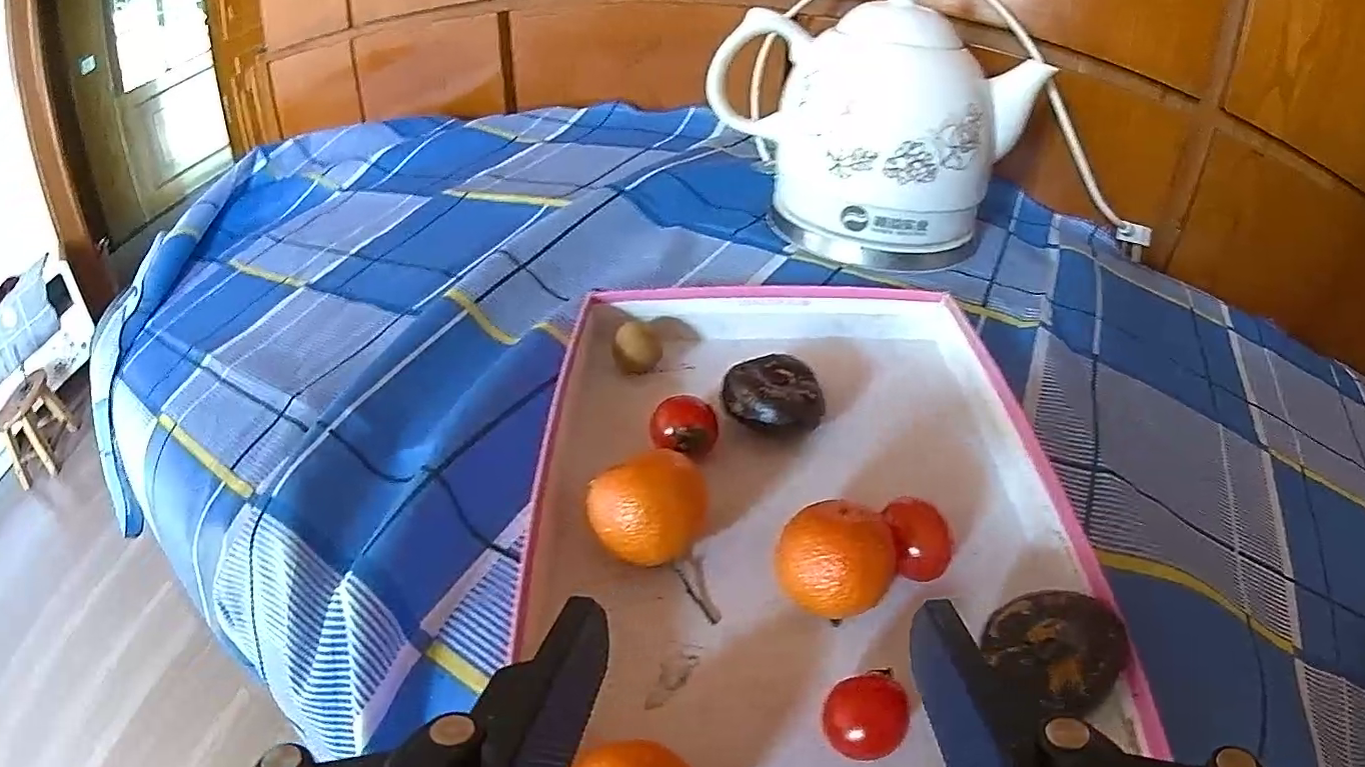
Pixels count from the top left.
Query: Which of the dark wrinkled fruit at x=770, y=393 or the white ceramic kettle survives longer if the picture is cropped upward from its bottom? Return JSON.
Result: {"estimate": "the white ceramic kettle"}
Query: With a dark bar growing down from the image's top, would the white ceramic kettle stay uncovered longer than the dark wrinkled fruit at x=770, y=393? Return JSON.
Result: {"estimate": "no"}
